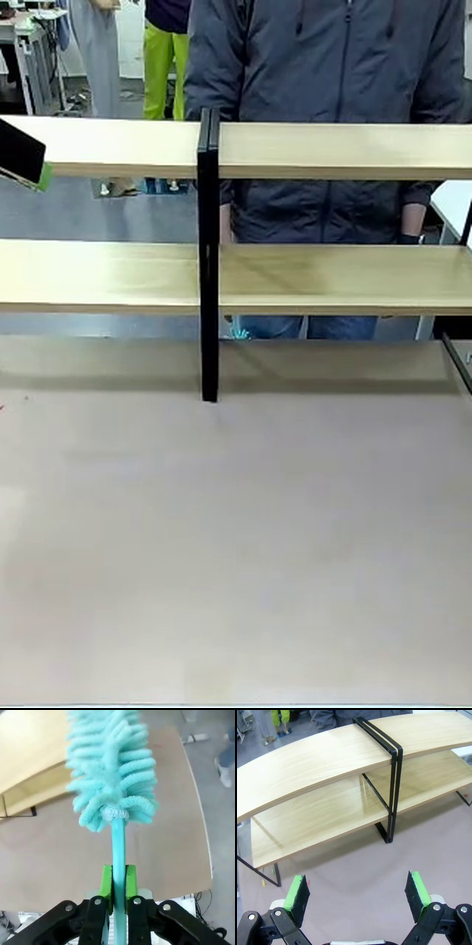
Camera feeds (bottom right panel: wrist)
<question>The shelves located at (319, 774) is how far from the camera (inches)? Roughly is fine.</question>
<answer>13</answer>
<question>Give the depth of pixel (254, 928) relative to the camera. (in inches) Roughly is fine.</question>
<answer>3</answer>
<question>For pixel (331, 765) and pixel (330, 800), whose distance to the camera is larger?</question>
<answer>pixel (330, 800)</answer>
